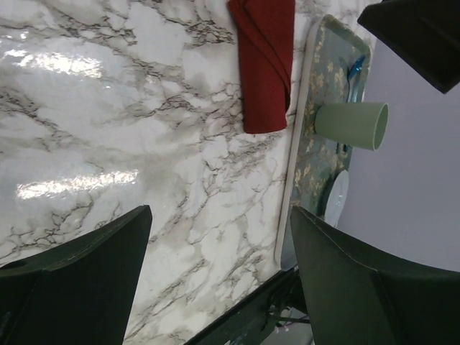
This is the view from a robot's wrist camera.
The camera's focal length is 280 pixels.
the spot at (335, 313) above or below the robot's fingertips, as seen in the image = below
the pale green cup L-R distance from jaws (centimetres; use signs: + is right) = +20.7
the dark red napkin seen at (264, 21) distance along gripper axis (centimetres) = 22.6
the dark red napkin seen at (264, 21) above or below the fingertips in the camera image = above
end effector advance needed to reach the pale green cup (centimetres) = 26.8
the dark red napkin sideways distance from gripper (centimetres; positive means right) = +4.0
